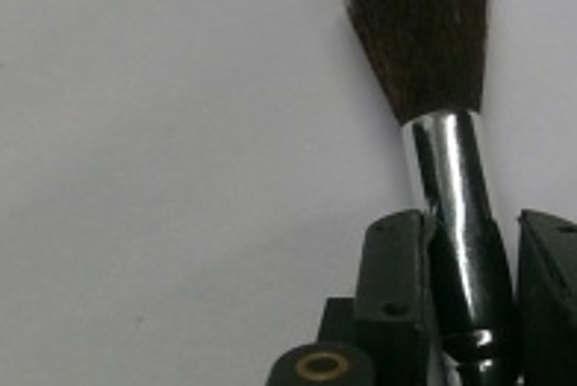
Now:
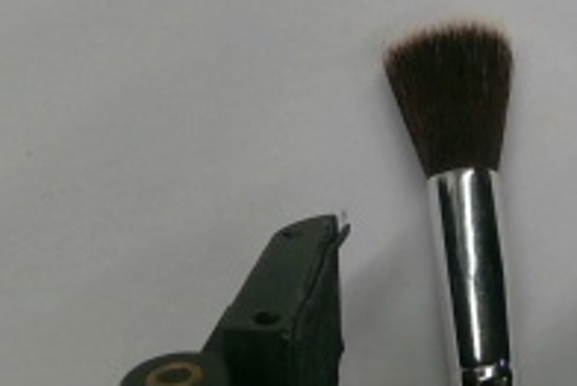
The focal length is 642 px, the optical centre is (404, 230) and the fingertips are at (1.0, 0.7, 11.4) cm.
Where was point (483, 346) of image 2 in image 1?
[475, 307]
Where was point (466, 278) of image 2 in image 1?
[452, 232]
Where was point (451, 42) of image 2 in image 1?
out of view
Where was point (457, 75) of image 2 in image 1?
[424, 6]
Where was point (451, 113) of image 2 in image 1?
[421, 50]
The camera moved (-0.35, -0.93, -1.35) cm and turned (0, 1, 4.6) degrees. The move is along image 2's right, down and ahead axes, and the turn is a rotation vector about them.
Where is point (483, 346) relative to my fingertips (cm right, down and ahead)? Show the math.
Same point in image 1: (475, 307)
Lens distortion: small
With the camera's turn undone = (475, 307) rotated by (0, -1, -4.6) degrees = (470, 301)
Shift in y = 301 - 346 = -45 px
Pixels from centre = 301 - 230 = 71 px
Depth = (focal length * move down - pixels from centre * move ahead) / shift = (642 * (-0.93) - 71 * (-1.35)) / (-45) = (-597.06 - (-95.85)) / (-45) = -501.21 / (-45) = 11.1 cm
Right of the camera = (x - centre x) * depth / focal length = (483 - 404) * 11.1 / 642 = 1.4 cm
Down from the camera = (y - centre y) * depth / focal length = (346 - 230) * 11.1 / 642 = 2.0 cm
From the fingertips = (right, down, depth) - fingertips = (1.4, 2.0, 11.1) - (1.0, 0.7, 11.4) = (0.4, 1.3, -0.3) cm
Would closing now pinch that exact spot? maybe
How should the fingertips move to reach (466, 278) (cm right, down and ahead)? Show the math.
Same point in image 1: (452, 232)
Lens distortion: small
With the camera's turn undone = (452, 232) rotated by (0, -1, -4.6) degrees = (441, 229)
Shift in y = 229 - 278 = -49 px
Pixels from centre = 229 - 230 = -1 px
Depth = (focal length * move down - pixels from centre * move ahead) / shift = (642 * (-0.93) - (-1) * (-1.35)) / (-49) = (-597.06 - 1.35) / (-49) = -598.41 / (-49) = 12.2 cm
Right of the camera = (x - centre x) * depth / focal length = (466 - 404) * 12.2 / 642 = 1.2 cm
Down from the camera = (y - centre y) * depth / focal length = (278 - 230) * 12.2 / 642 = 0.9 cm
From the fingertips = (right, down, depth) - fingertips = (1.2, 0.9, 12.2) - (1.0, 0.7, 11.4) = (0.2, 0.2, 0.8) cm
Would closing now pinch that exact spot? maybe
